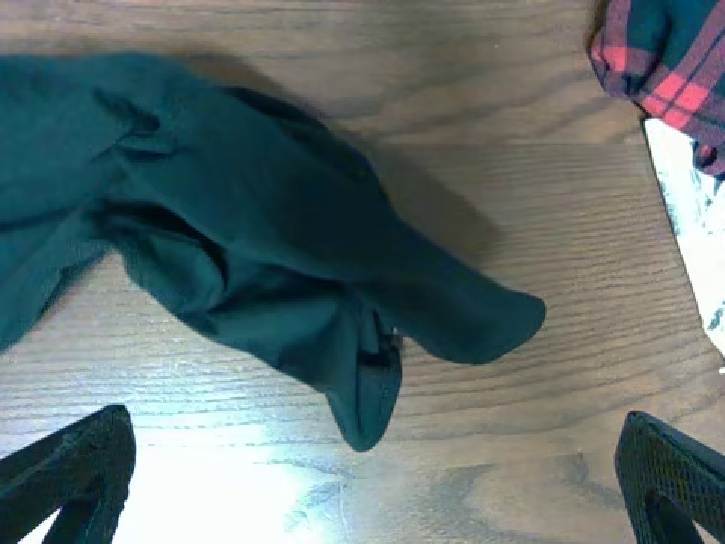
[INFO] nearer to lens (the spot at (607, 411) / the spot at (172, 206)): spot at (172, 206)
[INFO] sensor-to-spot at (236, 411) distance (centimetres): 24.9
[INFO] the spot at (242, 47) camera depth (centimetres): 26.8
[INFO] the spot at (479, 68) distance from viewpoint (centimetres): 28.6
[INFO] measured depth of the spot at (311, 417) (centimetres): 25.4
